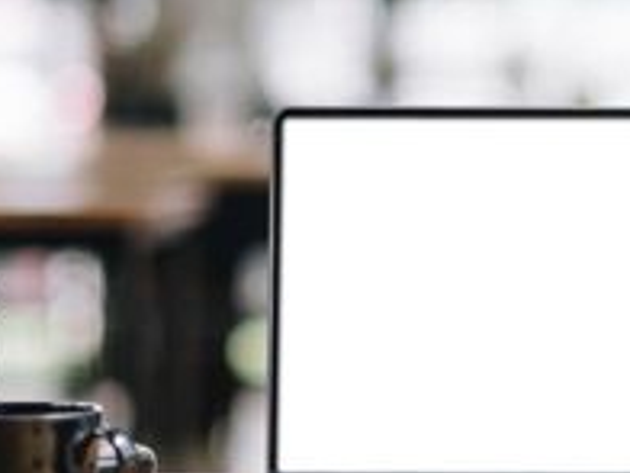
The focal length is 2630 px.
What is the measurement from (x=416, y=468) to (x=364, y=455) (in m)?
0.04

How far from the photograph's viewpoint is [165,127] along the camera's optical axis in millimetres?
7322

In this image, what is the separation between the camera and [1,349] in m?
7.55

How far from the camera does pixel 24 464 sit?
1686mm

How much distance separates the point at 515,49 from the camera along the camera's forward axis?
25.2ft

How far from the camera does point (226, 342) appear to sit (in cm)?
681

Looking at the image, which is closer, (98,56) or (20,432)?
(20,432)

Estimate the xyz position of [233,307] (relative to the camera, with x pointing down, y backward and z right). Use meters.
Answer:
(0.18, -6.81, -0.21)

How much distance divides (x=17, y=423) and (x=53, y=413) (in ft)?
0.22

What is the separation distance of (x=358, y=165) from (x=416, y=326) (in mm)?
122

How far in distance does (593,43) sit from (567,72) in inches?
4.8

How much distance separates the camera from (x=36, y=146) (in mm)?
7628

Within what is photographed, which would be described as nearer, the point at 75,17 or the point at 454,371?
the point at 454,371

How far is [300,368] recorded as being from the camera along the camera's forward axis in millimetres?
1852

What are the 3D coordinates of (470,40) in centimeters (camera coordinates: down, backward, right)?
(-58, -773, 46)

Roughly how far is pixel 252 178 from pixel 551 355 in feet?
15.5

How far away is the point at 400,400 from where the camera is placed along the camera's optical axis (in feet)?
6.05

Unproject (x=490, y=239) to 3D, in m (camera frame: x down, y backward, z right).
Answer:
(0.00, -1.86, 0.12)

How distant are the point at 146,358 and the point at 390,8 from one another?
2.25m

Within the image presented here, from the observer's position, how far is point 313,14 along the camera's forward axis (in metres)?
7.73
